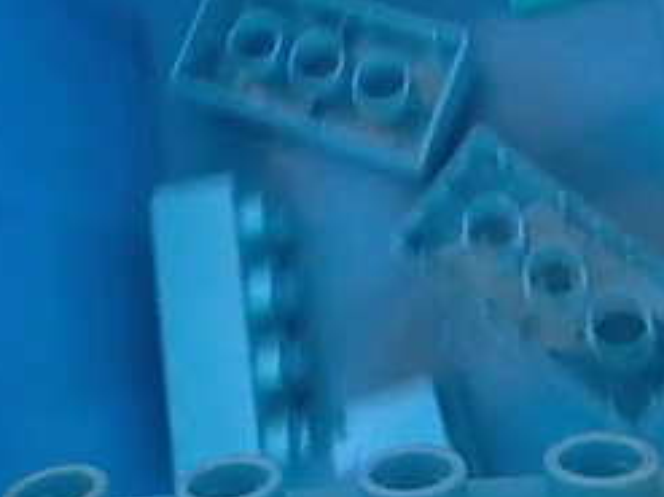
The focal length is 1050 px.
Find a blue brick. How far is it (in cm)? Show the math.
Position in the image: (364, 79)
Opposite edges: (194, 21), (457, 109)
Size in the image = √((457 - 194)² + (109 - 21)²) = 277 px
True size ≈ 6.5 cm
Distance = focal length × true size / size in the image = 1050 × 6.5 / 277 = 24.6 cm
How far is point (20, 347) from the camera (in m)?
0.186
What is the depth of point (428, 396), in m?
0.210
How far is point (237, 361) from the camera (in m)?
0.219
